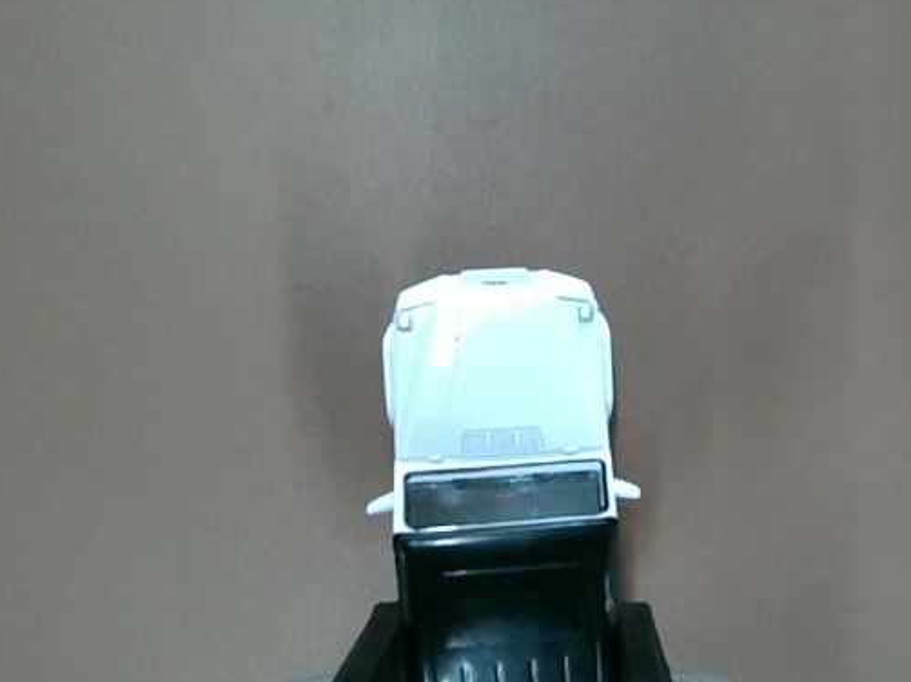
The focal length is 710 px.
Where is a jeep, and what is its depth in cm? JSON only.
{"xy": [501, 410], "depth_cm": 14.4}
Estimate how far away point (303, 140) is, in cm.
17.2
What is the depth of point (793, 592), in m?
0.19
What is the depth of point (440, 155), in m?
0.17
